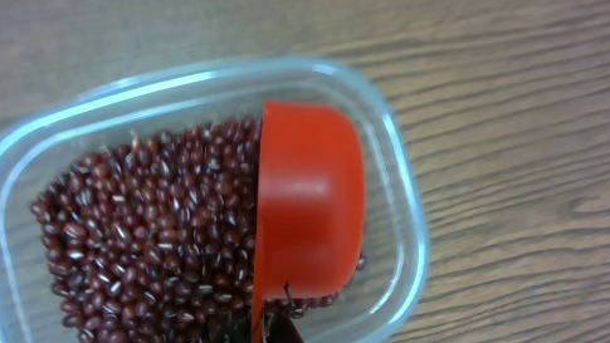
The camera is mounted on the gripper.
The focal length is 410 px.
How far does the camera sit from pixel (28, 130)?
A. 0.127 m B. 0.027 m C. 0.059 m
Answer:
A
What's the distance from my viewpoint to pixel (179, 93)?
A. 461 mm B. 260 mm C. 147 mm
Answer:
C
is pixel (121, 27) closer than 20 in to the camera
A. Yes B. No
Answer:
A
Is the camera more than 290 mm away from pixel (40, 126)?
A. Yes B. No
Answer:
B
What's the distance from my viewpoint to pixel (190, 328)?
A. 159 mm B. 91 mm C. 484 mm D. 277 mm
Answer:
A
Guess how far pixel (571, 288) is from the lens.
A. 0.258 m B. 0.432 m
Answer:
A
